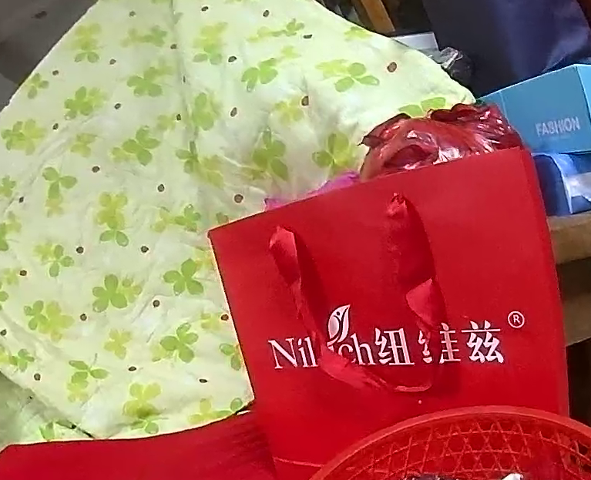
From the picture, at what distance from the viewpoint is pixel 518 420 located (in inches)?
12.52

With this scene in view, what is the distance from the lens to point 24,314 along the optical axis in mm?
1112

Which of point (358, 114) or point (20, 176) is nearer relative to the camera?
point (358, 114)

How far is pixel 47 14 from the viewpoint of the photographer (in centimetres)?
294.4

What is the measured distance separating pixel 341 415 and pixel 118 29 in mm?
1269

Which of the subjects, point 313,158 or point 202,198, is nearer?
point 313,158

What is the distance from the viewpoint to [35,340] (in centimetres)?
108.1

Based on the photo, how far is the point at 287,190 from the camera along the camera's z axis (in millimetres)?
897

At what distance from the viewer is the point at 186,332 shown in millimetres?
1120

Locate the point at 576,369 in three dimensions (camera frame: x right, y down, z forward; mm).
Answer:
(391, 154, 556)

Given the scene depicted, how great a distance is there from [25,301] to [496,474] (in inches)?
47.06

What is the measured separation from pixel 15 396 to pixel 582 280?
1341 mm

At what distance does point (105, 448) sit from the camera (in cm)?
82.7

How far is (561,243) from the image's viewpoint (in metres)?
0.462

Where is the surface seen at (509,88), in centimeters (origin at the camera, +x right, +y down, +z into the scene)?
(30.7, -24.1, 62.6)

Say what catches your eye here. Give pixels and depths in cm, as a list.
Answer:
- red basket [475,444]: 33.6 cm

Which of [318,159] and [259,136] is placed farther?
[259,136]

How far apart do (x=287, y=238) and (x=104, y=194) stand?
35.34 inches
